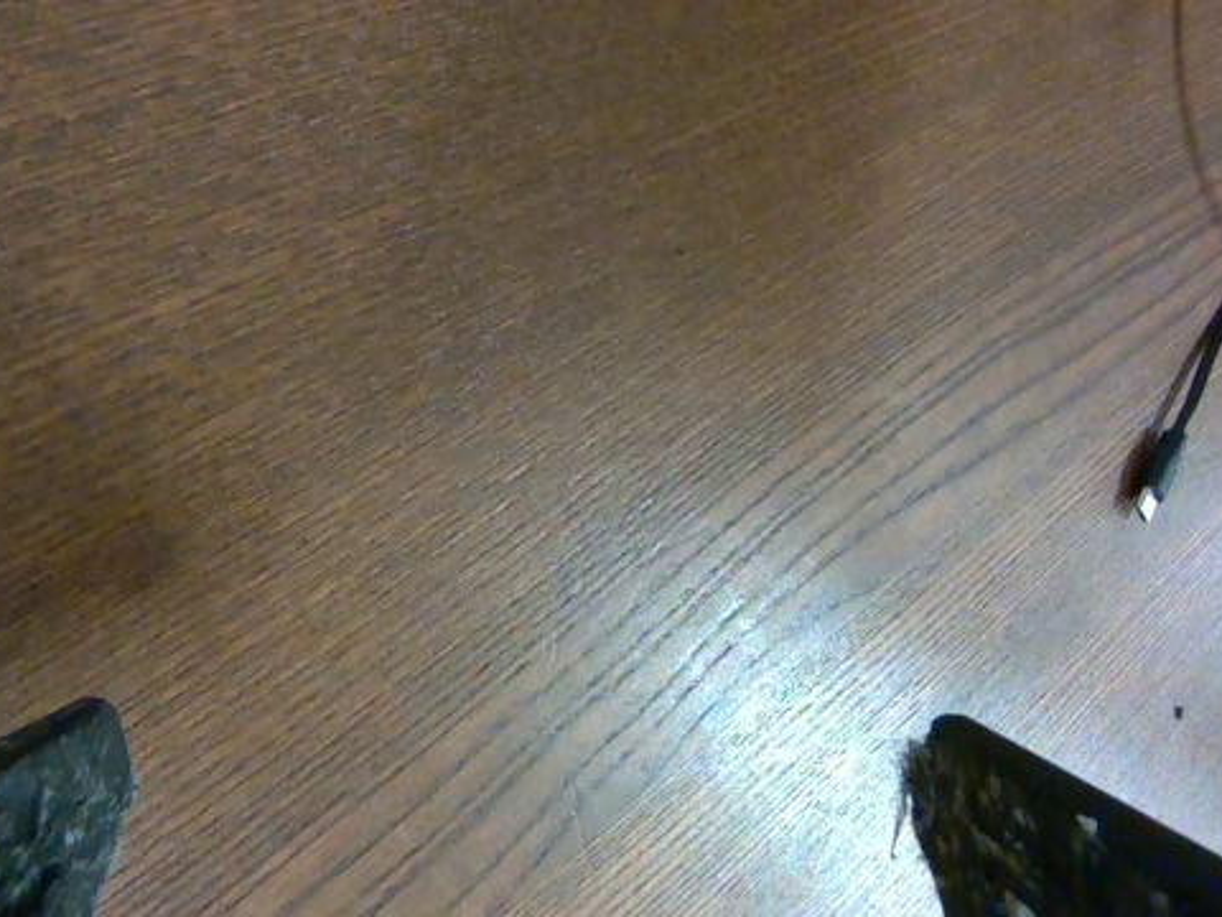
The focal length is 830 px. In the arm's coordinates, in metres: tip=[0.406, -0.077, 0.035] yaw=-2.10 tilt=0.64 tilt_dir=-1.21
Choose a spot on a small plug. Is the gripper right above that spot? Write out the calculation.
Small plug: at (1167, 444)
Going straight down, the gripper lands at: (411, 667)
Gap right in the picture: about 0.228 m
Gap up in the picture: about 0.044 m
Picture right, in the arm's axes = (cos(yaw), sin(yaw)) = (cos(-2.10), sin(-2.10)) = (-0.505, -0.863)
Picture up, in the arm's axes = (-sin(yaw), cos(yaw)) = (0.863, -0.505)
Move = gap right * picture right + gap up * picture up = 0.228 * (-0.505, -0.863) + 0.044 * (0.863, -0.505) = (-0.077, -0.219) m
Target = tip + move = (0.406, -0.077) + (-0.077, -0.219) = (0.329, -0.296) m
Length of the move = sqrt((-0.077)^2 + (-0.219)^2) = 0.232 m
Lined up (within 0.02 m)? 0.232 >= 0.02, so no
